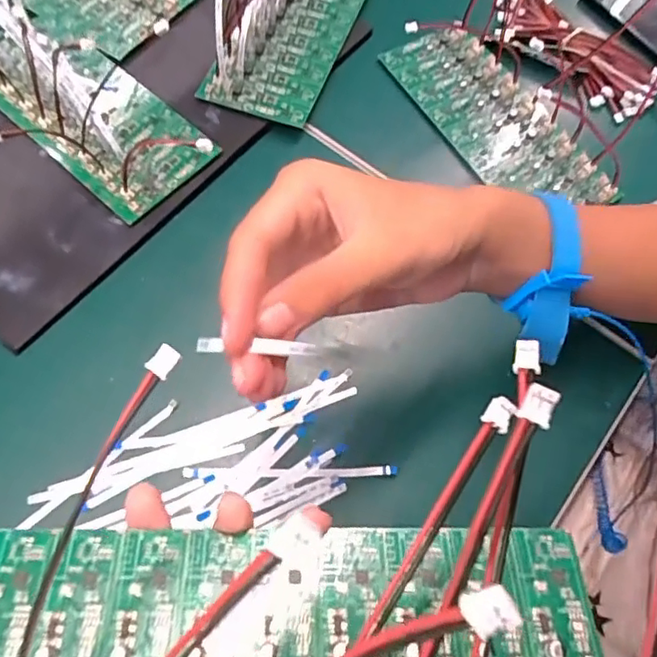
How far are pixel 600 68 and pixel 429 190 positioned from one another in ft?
1.027

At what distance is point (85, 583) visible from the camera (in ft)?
0.632

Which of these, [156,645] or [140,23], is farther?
[140,23]

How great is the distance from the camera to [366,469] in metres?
0.343

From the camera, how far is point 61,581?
7.57 inches

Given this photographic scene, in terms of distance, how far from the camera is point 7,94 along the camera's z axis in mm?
416

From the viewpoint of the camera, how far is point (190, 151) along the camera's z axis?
0.403m

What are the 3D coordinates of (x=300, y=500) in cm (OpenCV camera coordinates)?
(-1.6, 9.6, 33.5)

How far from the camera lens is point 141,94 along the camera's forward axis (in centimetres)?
42.3

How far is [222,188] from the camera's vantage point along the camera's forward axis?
0.407 m

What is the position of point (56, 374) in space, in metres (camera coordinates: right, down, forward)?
(-0.163, 0.027, 0.351)

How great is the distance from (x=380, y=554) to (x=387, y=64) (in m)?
0.384

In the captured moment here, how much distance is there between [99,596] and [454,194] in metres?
0.198

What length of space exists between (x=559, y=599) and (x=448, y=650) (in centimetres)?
4.2

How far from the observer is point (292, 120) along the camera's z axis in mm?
424

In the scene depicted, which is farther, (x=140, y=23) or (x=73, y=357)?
(x=140, y=23)

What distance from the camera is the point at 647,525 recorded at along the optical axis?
401mm

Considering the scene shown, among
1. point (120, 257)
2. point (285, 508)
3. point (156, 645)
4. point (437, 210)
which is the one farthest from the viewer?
point (120, 257)

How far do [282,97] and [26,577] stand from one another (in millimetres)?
351

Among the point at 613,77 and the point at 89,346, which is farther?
the point at 613,77

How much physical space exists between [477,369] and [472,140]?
17.6cm

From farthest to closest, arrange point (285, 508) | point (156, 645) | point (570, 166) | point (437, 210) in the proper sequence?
point (570, 166) > point (285, 508) > point (437, 210) > point (156, 645)

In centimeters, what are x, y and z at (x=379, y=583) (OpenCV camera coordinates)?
(1.7, 8.4, 20.0)
